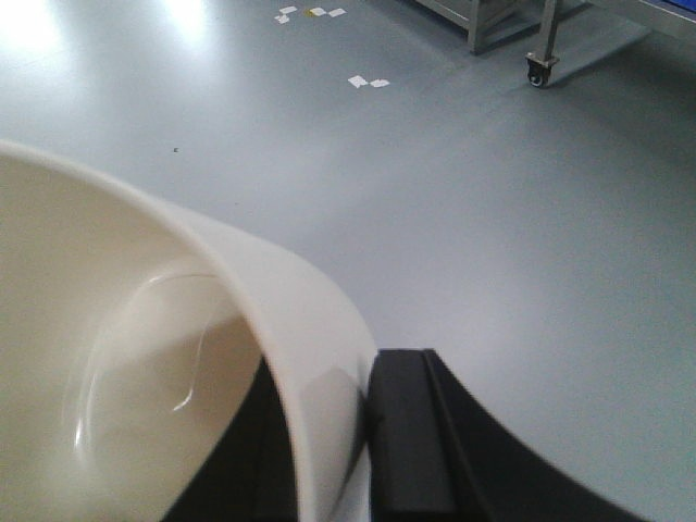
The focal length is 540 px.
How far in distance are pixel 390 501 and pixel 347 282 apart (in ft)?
4.05

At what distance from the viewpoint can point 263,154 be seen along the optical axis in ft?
5.44

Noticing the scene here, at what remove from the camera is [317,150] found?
1644 mm

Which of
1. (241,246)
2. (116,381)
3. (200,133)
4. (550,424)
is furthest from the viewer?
(200,133)

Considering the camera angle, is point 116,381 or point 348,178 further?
point 348,178

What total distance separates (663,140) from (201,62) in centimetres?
156.9

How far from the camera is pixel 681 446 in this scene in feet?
3.28

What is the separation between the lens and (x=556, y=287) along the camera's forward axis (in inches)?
49.11

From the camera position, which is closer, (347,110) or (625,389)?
(625,389)

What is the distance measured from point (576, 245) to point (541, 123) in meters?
0.47

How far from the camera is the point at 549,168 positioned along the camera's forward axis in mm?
1498

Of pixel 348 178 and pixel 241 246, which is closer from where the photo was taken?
pixel 241 246

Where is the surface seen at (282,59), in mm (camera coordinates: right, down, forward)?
(-232, -672, 1995)

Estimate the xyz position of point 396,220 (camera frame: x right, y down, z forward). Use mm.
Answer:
(136, -56, 1431)

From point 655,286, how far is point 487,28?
105.1 centimetres

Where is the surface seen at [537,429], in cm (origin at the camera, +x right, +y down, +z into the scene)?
(37.3, 36.4, 104.8)

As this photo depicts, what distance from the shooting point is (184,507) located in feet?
0.23

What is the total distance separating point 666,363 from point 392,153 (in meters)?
0.88

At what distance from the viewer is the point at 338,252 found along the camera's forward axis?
1378mm

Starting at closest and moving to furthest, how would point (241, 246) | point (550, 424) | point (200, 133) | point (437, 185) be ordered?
1. point (241, 246)
2. point (550, 424)
3. point (437, 185)
4. point (200, 133)

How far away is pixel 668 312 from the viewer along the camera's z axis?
1.18 meters

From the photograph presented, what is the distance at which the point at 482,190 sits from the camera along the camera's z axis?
1466 mm

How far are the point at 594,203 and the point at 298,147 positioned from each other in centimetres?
85.3
